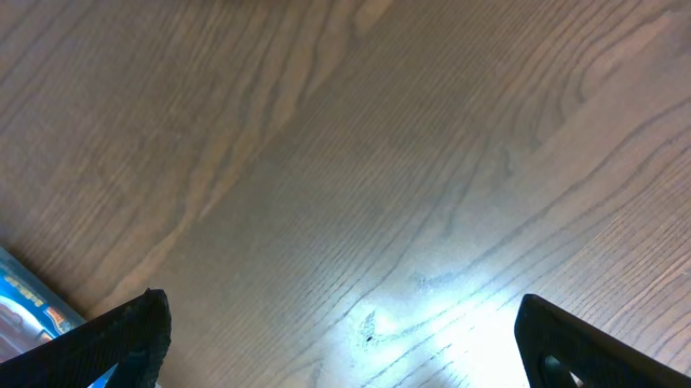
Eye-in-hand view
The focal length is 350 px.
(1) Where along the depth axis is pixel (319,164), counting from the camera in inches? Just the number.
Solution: 12.6
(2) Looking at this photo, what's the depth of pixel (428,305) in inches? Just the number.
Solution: 13.2
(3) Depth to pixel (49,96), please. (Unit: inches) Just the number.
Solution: 12.7
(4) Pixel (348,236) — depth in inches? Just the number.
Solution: 13.0
